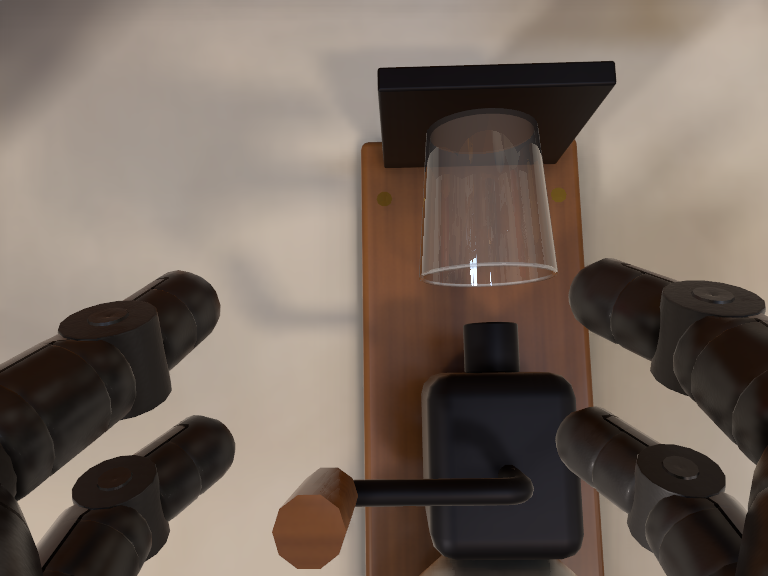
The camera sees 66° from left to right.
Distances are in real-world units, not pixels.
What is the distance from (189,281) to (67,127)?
1.165 ft

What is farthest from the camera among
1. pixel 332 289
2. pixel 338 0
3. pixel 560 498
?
pixel 338 0

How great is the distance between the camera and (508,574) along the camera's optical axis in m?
0.26

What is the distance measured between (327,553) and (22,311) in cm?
31.7

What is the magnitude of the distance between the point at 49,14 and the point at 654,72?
42.5 cm

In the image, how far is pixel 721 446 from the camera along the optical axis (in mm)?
367

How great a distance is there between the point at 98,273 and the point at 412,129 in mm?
231

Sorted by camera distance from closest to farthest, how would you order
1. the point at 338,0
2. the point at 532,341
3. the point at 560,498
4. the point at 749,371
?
1. the point at 749,371
2. the point at 560,498
3. the point at 532,341
4. the point at 338,0

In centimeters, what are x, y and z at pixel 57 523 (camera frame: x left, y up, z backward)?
(6.1, -4.4, -11.0)

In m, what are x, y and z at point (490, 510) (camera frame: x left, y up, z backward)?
(-0.047, -0.098, -0.260)

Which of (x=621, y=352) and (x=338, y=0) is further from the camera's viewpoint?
(x=338, y=0)

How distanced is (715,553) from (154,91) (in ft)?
1.38

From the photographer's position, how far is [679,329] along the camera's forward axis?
0.10 m

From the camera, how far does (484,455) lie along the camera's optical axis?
10.38 inches

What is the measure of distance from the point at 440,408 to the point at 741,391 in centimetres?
19.1

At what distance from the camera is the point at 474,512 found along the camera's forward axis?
26.0 centimetres

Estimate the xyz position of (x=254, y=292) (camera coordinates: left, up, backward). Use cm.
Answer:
(8.5, -0.3, -38.9)

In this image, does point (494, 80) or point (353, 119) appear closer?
point (494, 80)

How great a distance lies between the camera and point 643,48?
0.41 meters

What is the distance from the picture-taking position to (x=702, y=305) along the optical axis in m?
0.10

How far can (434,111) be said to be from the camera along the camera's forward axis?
29.6 centimetres

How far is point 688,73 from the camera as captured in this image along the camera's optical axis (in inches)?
15.79

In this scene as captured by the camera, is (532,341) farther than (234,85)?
No
